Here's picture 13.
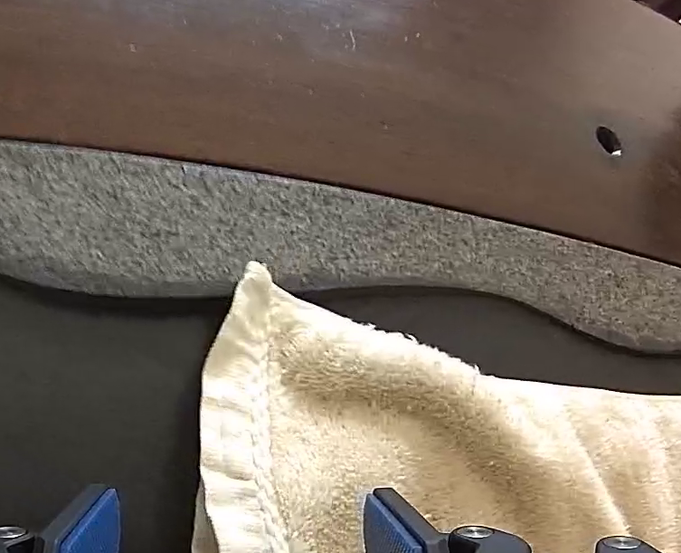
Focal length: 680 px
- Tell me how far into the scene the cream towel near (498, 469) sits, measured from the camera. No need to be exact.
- It's roughly 194 mm from the lens.
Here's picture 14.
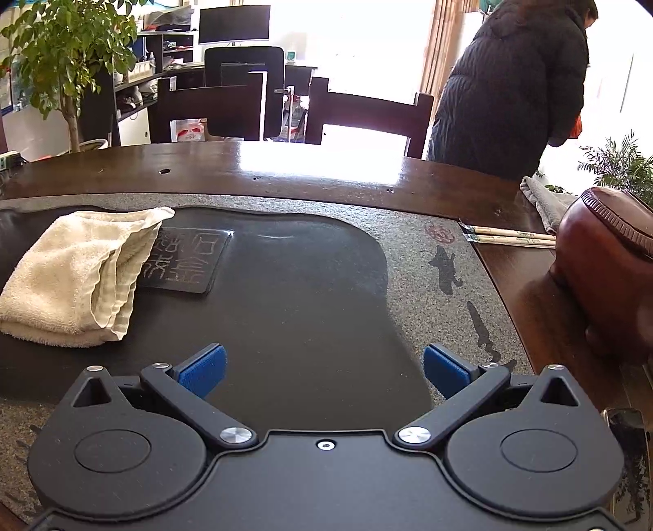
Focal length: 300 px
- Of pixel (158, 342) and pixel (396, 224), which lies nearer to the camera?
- The closer one is pixel (158, 342).
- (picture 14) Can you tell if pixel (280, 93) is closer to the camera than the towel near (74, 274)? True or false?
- False
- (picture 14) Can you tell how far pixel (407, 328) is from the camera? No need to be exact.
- Roughly 234 mm.
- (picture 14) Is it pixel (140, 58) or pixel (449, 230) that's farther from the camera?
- Probably pixel (140, 58).
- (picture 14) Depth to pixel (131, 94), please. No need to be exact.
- Maybe 1427 mm.
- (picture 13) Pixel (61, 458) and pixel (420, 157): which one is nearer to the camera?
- It's pixel (61, 458).
